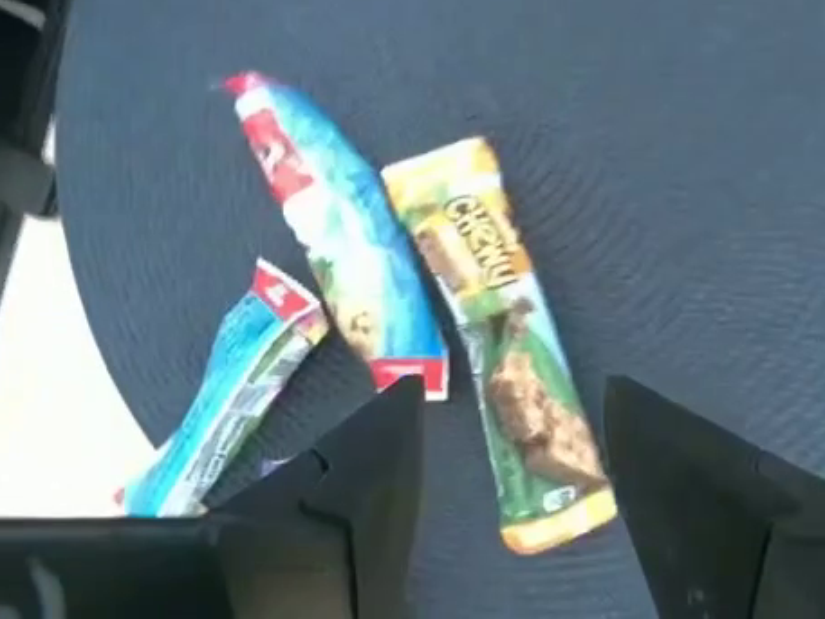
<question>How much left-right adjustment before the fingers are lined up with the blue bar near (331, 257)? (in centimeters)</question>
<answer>5.6 cm to the left</answer>
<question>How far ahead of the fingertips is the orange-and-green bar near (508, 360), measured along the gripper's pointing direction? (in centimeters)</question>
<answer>about 7.7 cm</answer>
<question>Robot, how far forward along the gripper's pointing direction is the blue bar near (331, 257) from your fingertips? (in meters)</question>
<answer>about 0.104 m</answer>
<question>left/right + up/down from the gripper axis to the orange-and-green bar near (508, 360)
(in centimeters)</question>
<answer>0.6 cm to the right and 3.1 cm down</answer>
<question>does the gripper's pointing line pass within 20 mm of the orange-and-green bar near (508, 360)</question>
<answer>nope</answer>
